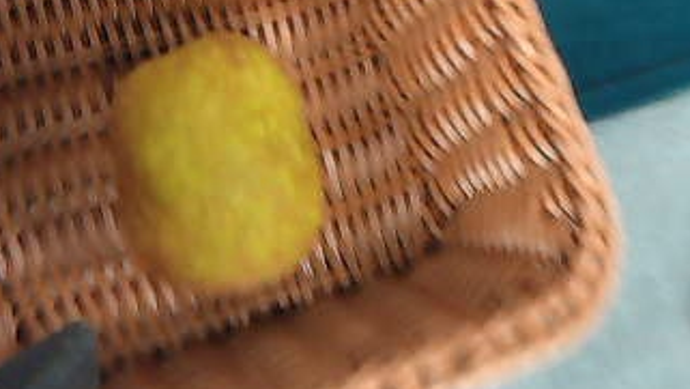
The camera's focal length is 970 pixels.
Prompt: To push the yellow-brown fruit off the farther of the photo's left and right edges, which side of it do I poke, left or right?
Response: left

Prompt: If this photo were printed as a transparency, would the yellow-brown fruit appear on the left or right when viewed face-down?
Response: right

